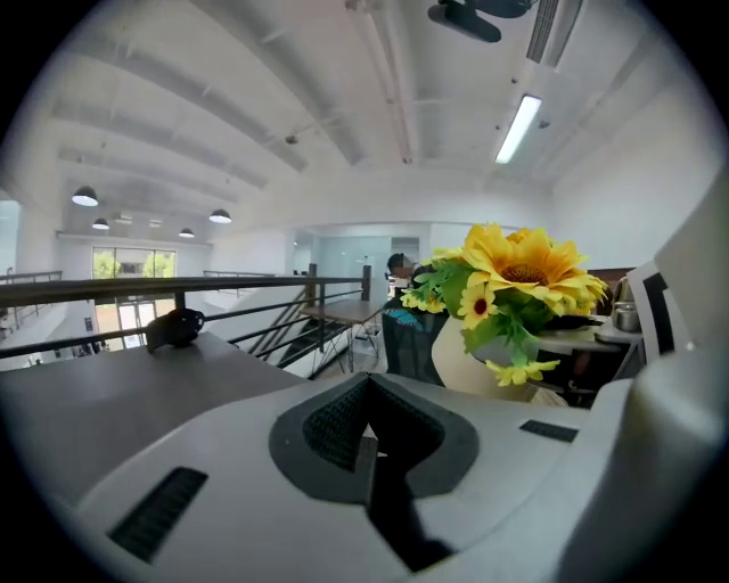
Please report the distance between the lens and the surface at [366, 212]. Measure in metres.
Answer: 3.161 metres.
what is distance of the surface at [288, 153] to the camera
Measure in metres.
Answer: 2.965 metres.
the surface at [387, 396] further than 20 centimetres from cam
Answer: No.
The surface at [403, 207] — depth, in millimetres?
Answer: 3038 millimetres.
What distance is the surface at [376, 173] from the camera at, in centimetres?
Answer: 309.7 centimetres.
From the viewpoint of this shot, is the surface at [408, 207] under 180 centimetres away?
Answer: No.
